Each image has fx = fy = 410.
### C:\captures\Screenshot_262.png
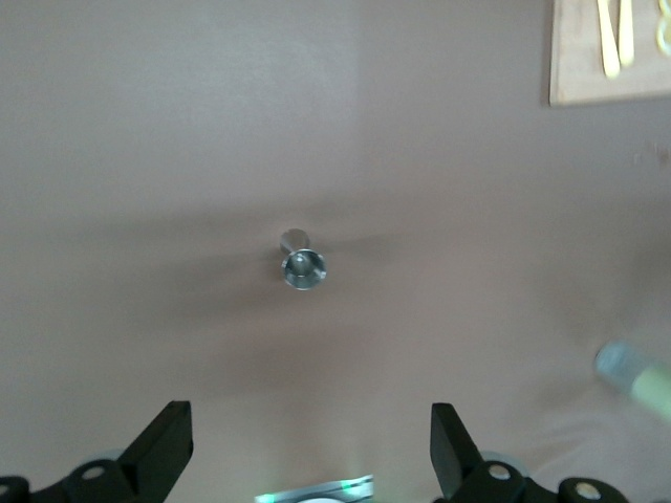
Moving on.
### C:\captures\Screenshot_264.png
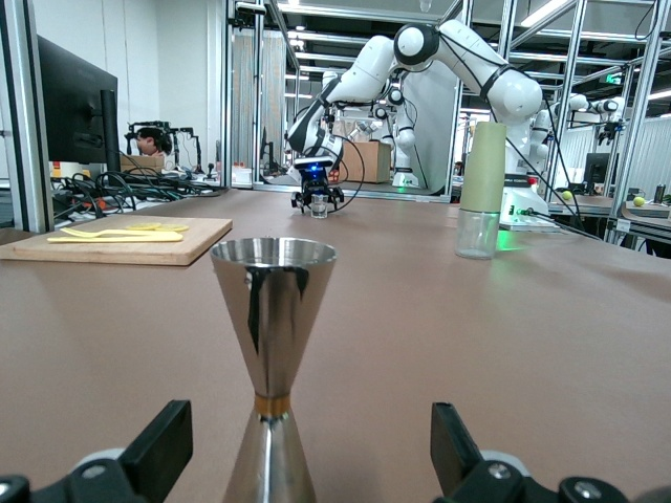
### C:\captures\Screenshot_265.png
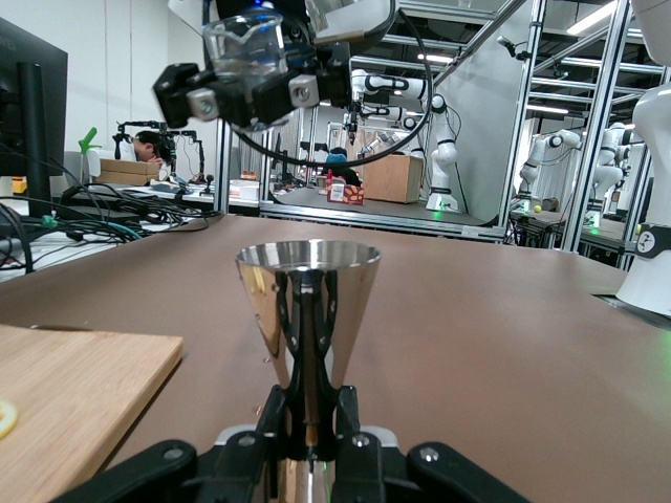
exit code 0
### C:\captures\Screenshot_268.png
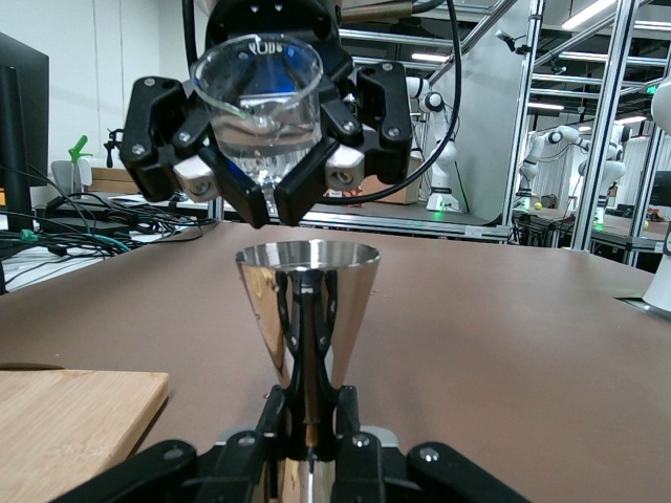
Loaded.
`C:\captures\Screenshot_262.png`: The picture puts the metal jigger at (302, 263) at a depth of 47 cm.
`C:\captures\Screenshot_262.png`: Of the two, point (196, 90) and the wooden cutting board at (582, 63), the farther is the wooden cutting board at (582, 63).
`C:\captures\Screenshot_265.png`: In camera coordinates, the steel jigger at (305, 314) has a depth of 11 cm.
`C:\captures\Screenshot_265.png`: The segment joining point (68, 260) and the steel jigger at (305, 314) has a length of 71 cm.
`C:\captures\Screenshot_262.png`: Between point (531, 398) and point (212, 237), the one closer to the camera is point (212, 237).
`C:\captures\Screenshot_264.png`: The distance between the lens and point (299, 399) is 26 cm.
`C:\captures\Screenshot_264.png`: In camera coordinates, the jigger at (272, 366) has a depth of 15 cm.
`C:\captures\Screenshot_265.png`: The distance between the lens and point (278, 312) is 11 cm.
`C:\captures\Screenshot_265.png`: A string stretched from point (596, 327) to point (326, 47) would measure 54 cm.
